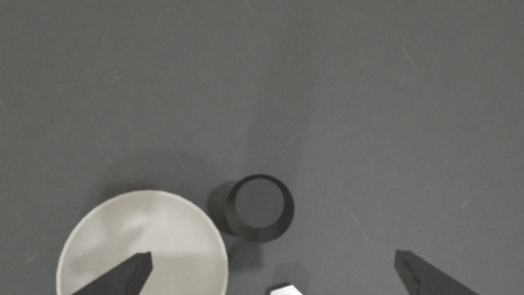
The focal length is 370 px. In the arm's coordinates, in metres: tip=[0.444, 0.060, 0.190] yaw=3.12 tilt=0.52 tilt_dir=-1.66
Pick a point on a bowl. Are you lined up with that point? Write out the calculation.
Bowl: pixel (173, 279)
Going straight down, the gripper lands at: (266, 249)
Offset right in the image ≈ -0.081 m
Offset up in the image ≈ -0.025 m
Image right, in the arm's axes = (cos(yaw), sin(yaw)) = (cos(3.12), sin(3.12)) = (-1.000, 0.022)
Image up, in the arm's axes = (-sin(yaw), cos(yaw)) = (-0.022, -1.000)
Move = offset right × image right + offset up × image up = -0.081 × (-1.000, 0.022) + (-0.025) × (-0.022, -1.000) = (0.082, 0.023) m
New position = tip + move = (0.444, 0.060) + (0.082, 0.023) = (0.526, 0.083) m
Length of the move = √(0.082² + 0.023²) = 0.085 m
Lined up (within 0.02 m)? 0.085 ≥ 0.02, so no
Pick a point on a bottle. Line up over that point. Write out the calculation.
Bottle: pixel (259, 209)
Going straight down, the gripper lands at: (266, 249)
Offset right in the image ≈ -0.006 m
Offset up in the image ≈ 0.027 m
Image right, in the arm's axes = (cos(yaw), sin(yaw)) = (cos(3.12), sin(3.12)) = (-1.000, 0.022)
Image up, in the arm's axes = (-sin(yaw), cos(yaw)) = (-0.022, -1.000)
Move = offset right × image right + offset up × image up = -0.006 × (-1.000, 0.022) + 0.027 × (-0.022, -1.000) = (0.005, -0.027) m
New position = tip + move = (0.444, 0.060) + (0.005, -0.027) = (0.449, 0.033) m
Length of the move = √(0.005² + (-0.027)²) = 0.027 m
Lined up before moving (within 0.02 m)? 0.027 ≥ 0.02, so no
